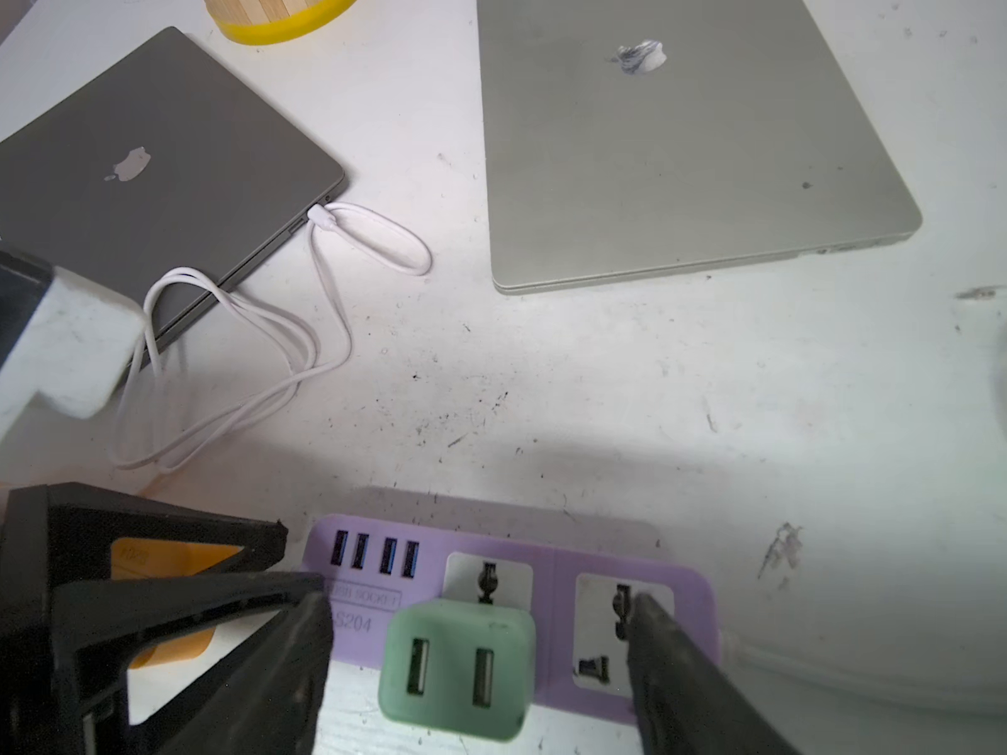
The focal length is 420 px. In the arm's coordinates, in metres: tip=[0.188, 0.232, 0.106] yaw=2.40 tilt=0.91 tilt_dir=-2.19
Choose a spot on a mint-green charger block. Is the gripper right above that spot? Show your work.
Mint-green charger block: pixel (457, 667)
Spot straight below the gripper: (491, 609)
Gap right in the picture: about -0.009 m
Gap up in the picture: about -0.014 m
Picture right, in the arm's axes = (cos(yaw), sin(yaw)) = (cos(2.40), sin(2.40)) = (-0.737, 0.675)
Picture up, in the arm's axes = (-sin(yaw), cos(yaw)) = (-0.675, -0.737)
Move = gap right * picture right + gap up * picture up = -0.009 * (-0.737, 0.675) + (-0.014) * (-0.675, -0.737) = (0.016, 0.004) m
Goal = tip + move = (0.188, 0.232) + (0.016, 0.004) = (0.204, 0.236) m
Length of the move = sqrt(0.016^2 + 0.004^2) = 0.016 m
Lined up (within 0.02 m)? 0.016 < 0.02, so yes
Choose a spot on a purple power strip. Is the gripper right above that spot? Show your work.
Purple power strip: pixel (522, 553)
Spot straight below the gripper: (491, 609)
Gap right in the picture: about 0.007 m
Gap up in the picture: about 0.016 m
Picture right, in the arm's axes = (cos(yaw), sin(yaw)) = (cos(2.40), sin(2.40)) = (-0.737, 0.675)
Picture up, in the arm's axes = (-sin(yaw), cos(yaw)) = (-0.675, -0.737)
Move = gap right * picture right + gap up * picture up = 0.007 * (-0.737, 0.675) + 0.016 * (-0.675, -0.737) = (-0.016, -0.007) m
Goal = tip + move = (0.188, 0.232) + (-0.016, -0.007) = (0.172, 0.225) m
Length of the move = sqrt((-0.016)^2 + (-0.007)^2) = 0.017 m
Lined up (within 0.02 m)? 0.017 < 0.02, so yes
